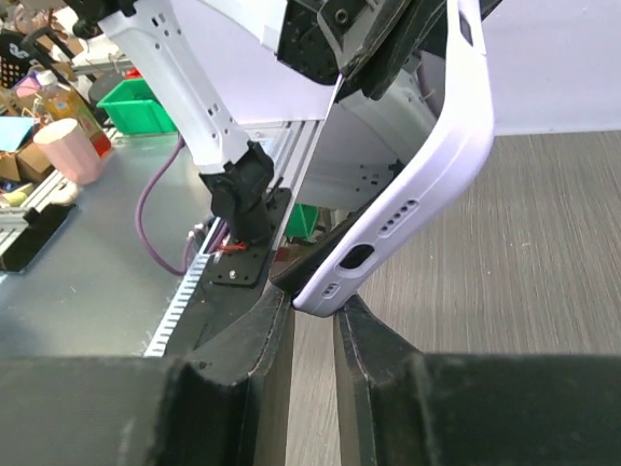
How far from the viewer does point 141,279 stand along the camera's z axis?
63.4cm

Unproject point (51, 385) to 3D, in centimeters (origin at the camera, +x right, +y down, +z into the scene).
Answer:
(-2.0, 1.2, 3.3)

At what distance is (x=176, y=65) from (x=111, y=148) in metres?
0.581

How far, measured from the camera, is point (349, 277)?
0.349ft

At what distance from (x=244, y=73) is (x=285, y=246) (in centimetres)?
38.1

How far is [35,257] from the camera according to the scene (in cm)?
72.8

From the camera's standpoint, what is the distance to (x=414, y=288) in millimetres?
518

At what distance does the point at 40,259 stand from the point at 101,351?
0.895 feet

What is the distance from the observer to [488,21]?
2.061ft

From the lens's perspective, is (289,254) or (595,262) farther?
(289,254)

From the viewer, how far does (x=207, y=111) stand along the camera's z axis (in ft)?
1.611

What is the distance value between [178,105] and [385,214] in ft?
1.457

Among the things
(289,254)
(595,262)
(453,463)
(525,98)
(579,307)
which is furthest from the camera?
(525,98)

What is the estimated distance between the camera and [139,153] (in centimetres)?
90.7

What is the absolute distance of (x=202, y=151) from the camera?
513 millimetres

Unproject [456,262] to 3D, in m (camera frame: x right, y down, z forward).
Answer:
(0.186, 0.038, 0.531)

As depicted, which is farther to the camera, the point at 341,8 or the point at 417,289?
the point at 417,289

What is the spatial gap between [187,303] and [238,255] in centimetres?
9.8

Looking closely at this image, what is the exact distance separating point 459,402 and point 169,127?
993mm

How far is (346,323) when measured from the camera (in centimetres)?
9.9

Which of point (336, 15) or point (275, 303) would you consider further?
point (336, 15)

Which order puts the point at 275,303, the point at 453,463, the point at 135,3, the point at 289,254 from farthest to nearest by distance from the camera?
the point at 289,254
the point at 135,3
the point at 275,303
the point at 453,463

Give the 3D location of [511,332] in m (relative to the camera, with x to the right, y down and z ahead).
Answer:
(0.218, 0.108, 0.449)
